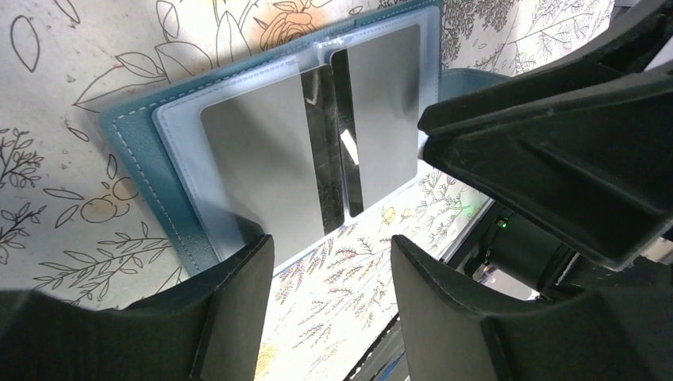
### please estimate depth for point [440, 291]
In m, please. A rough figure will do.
0.08 m.

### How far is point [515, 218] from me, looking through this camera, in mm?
331 mm.

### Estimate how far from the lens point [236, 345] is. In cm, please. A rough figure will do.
9 cm.

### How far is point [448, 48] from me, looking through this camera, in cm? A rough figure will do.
19 cm.

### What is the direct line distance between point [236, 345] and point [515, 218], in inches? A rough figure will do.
12 in.

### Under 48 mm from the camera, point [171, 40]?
No.

